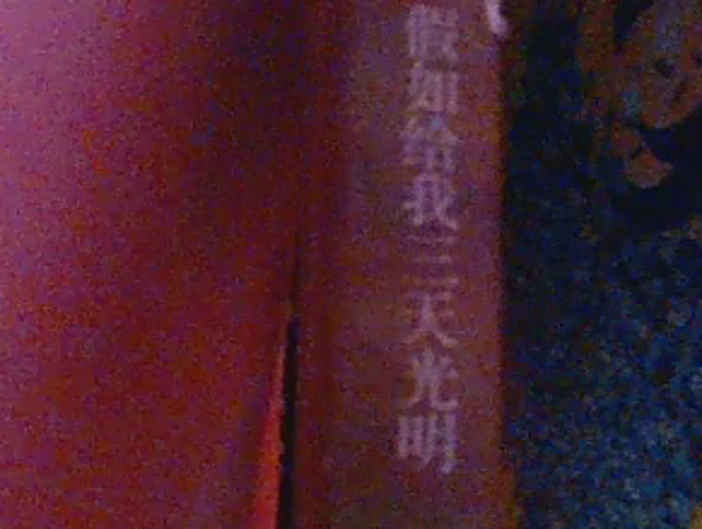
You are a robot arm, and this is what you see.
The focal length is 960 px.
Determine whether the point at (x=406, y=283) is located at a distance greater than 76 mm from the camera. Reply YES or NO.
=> NO
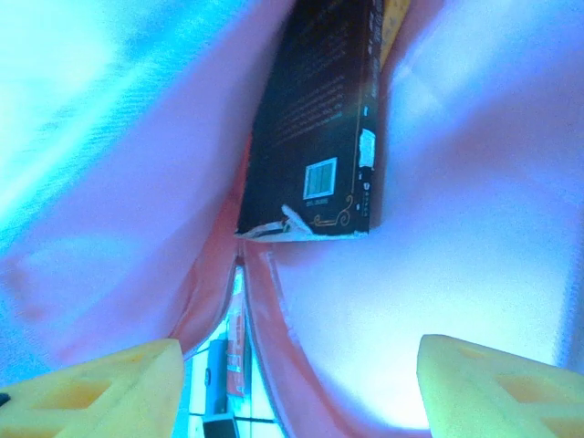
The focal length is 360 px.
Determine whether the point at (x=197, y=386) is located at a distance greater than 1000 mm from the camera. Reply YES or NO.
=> NO
